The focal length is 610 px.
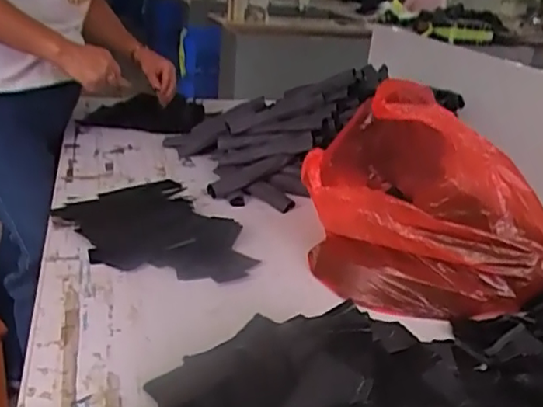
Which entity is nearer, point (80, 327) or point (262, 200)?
point (80, 327)

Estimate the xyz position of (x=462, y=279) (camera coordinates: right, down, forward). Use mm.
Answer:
(237, 94, 747)

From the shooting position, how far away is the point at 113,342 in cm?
68.1

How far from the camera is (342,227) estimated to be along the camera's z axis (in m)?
0.84

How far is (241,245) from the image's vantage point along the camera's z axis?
2.996ft

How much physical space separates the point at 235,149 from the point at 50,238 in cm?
42.3

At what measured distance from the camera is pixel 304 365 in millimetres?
515

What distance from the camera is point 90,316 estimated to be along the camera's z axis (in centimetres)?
72.2

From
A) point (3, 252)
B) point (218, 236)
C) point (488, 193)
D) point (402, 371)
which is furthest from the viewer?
point (3, 252)

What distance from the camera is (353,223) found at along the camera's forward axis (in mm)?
817

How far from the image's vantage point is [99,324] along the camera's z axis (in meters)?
0.71

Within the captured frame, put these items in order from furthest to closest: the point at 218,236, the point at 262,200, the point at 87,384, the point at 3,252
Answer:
the point at 3,252 → the point at 262,200 → the point at 218,236 → the point at 87,384

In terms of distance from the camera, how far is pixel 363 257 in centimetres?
81.2

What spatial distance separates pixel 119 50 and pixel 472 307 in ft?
4.04

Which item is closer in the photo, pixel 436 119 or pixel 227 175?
pixel 436 119

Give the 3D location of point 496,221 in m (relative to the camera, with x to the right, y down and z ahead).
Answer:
(0.281, 0.023, 0.756)

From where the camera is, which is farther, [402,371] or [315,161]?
[315,161]

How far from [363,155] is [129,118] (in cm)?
67.9

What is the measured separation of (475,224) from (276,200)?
419 mm

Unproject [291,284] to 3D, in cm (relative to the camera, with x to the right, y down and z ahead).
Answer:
(2.8, 11.1, 82.7)

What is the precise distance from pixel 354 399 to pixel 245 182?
723 mm

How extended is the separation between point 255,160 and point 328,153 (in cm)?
18.7

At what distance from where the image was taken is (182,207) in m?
1.03
